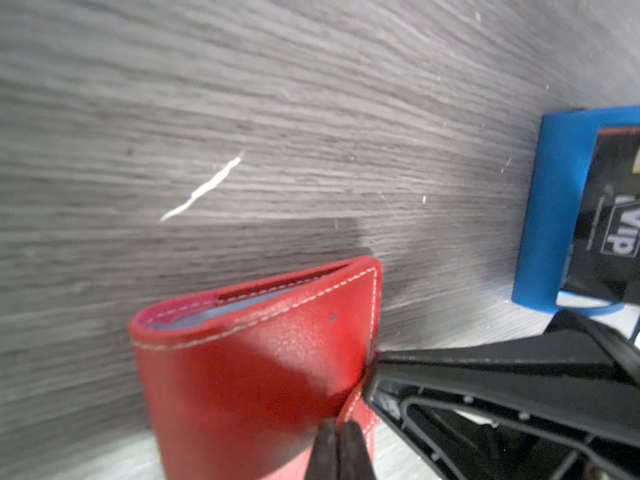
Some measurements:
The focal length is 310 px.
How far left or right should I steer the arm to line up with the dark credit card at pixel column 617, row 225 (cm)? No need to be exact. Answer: right 15 centimetres
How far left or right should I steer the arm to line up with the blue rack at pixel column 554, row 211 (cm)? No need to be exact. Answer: right 12 centimetres
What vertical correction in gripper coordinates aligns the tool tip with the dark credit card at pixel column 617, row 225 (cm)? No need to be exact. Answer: up 3 centimetres
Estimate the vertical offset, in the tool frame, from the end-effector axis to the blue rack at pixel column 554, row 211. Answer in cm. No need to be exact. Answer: up 4 centimetres
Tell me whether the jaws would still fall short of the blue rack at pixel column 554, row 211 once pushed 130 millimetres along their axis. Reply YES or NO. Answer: NO
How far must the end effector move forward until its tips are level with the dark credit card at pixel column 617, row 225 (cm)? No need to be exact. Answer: about 9 centimetres
